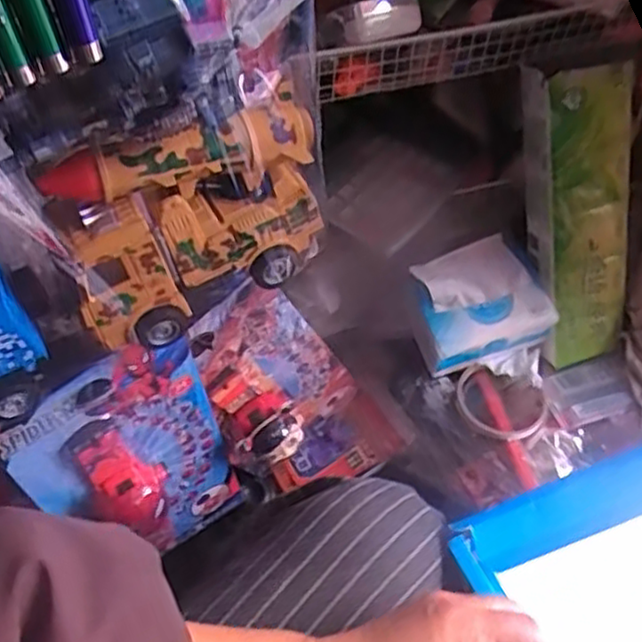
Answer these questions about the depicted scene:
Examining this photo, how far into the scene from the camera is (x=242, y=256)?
1.326ft

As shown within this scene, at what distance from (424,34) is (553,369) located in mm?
336

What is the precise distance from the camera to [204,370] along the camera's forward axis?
0.527 m

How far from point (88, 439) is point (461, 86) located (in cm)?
42.0

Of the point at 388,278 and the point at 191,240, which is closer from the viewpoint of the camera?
the point at 191,240

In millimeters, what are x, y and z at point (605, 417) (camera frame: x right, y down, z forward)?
(255, 86, 641)

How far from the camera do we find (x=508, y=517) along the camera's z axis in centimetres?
44.9

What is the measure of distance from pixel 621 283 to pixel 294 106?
0.405m

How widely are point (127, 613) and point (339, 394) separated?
39.5 cm

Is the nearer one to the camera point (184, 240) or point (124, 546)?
point (124, 546)

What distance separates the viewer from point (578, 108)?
555 millimetres

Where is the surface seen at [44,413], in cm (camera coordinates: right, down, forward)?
(-16.9, 5.6, 42.9)

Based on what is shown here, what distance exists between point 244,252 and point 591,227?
0.360m

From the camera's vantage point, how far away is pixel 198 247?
389 millimetres

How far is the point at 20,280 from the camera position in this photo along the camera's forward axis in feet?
1.296

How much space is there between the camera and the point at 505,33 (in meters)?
0.554

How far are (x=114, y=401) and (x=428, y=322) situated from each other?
29.3 cm

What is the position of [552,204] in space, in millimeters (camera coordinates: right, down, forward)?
(194, -97, 598)

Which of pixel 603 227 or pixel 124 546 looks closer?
pixel 124 546

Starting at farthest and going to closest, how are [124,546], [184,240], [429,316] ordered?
[429,316] > [184,240] > [124,546]

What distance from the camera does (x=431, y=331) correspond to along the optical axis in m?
0.633

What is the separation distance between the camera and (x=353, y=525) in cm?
43.2

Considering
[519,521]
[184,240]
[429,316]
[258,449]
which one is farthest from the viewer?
[429,316]
